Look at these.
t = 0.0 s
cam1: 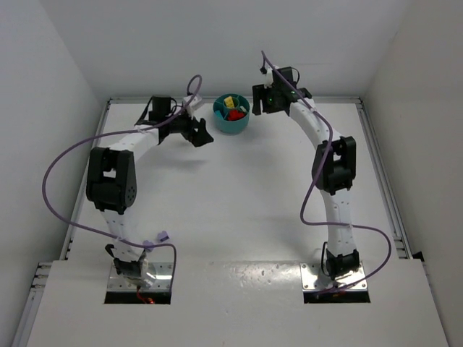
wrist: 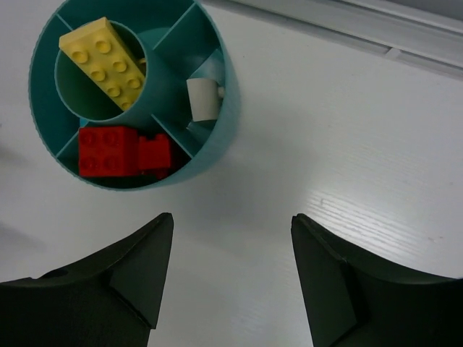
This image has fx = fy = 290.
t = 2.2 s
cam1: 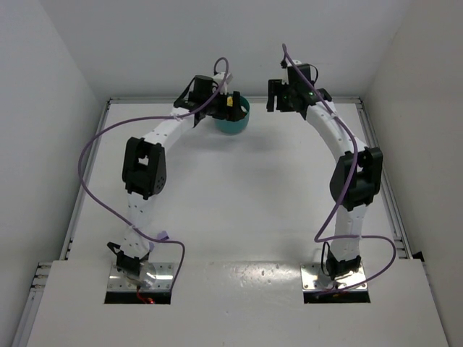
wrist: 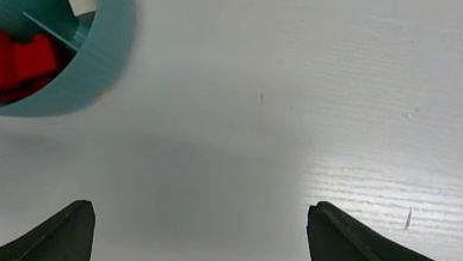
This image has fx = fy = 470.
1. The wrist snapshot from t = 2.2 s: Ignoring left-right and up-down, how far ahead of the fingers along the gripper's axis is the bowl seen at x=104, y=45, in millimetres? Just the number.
152
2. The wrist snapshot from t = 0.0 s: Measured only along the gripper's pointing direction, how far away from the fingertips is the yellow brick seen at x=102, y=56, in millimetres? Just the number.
91
